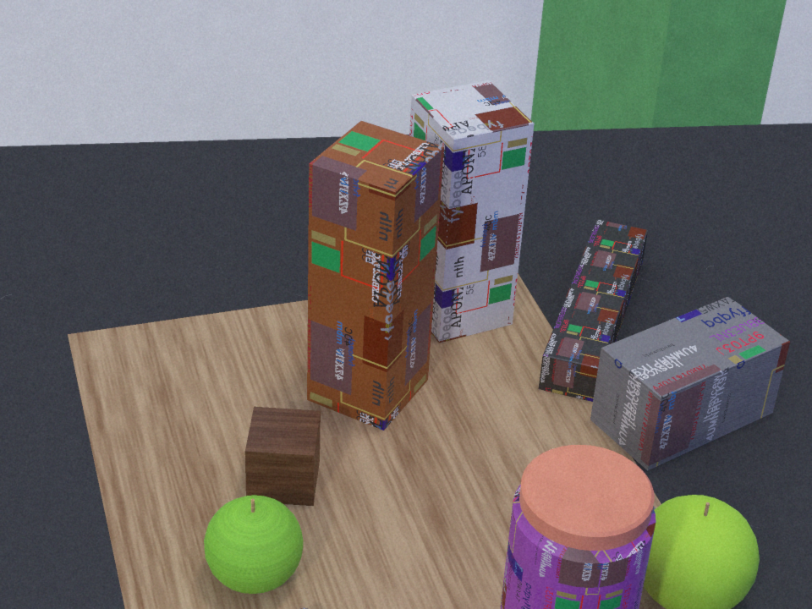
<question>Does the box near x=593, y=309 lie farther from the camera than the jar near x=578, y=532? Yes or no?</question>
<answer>Yes</answer>
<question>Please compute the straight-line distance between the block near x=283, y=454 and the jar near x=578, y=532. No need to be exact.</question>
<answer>Around 11 in, point to point.</answer>
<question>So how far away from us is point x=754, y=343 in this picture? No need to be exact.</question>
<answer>46 in, roughly.</answer>
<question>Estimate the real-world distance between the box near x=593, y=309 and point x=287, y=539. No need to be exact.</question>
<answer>They're about 15 in apart.</answer>
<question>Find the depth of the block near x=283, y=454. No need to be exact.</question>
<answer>It's 42 in away.</answer>
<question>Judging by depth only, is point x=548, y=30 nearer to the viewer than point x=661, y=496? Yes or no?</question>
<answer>No</answer>
